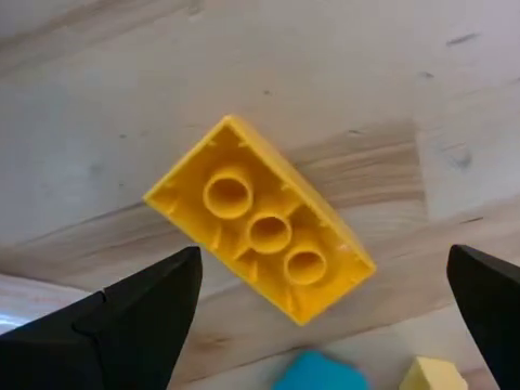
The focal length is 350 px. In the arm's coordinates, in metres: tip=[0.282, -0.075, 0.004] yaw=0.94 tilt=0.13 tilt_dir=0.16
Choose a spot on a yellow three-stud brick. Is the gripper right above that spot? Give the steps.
Yellow three-stud brick: pixel (260, 248)
Where the gripper would land: (327, 259)
Gap right in the picture ≈ -0.020 m
Gap up in the picture ≈ 0.007 m
Picture right, in the arm's axes = (cos(yaw), sin(yaw)) = (cos(0.94), sin(0.94)) = (0.590, 0.808)
Picture up, in the arm's axes = (-sin(yaw), cos(yaw)) = (-0.808, 0.590)
Move = gap right × picture right + gap up × picture up = -0.020 × (0.590, 0.808) + 0.007 × (-0.808, 0.590) = (-0.017, -0.012) m
New position = tip + move = (0.282, -0.075) + (-0.017, -0.012) = (0.265, -0.087) m
Length of the move = √((-0.017)² + (-0.012)²) = 0.021 m
Lined up (within 0.02 m)? 0.021 ≥ 0.02, so no
